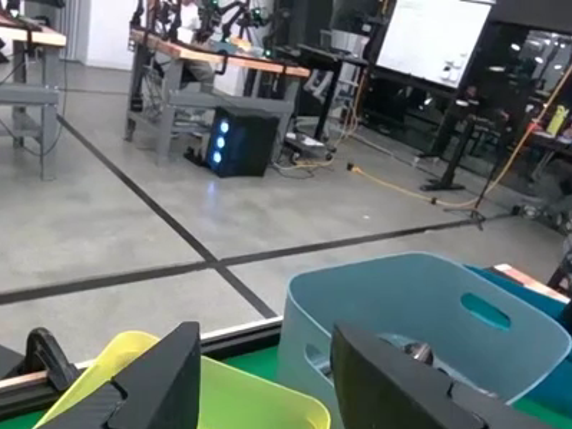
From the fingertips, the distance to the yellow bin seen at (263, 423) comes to 302 millimetres.
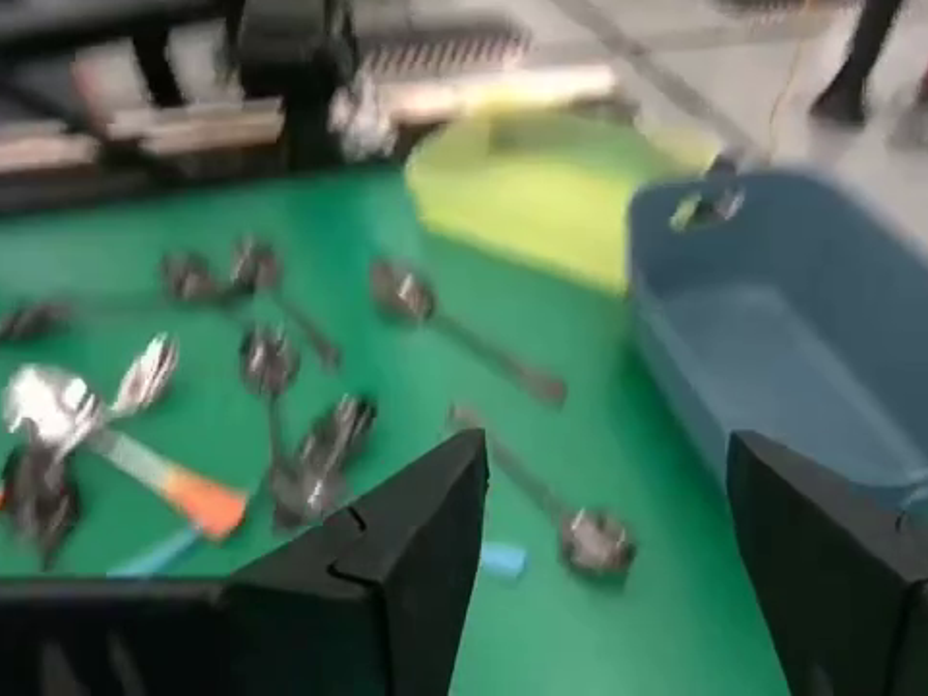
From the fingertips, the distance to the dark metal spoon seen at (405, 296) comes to 437 millimetres.
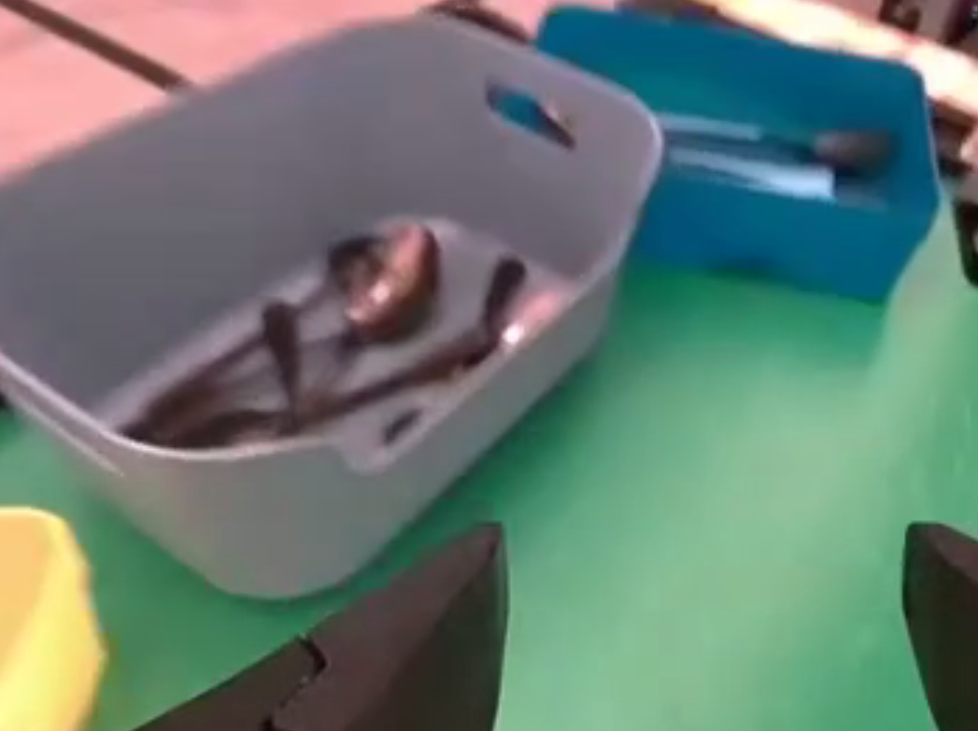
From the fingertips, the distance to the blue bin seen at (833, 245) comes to 410 millimetres.
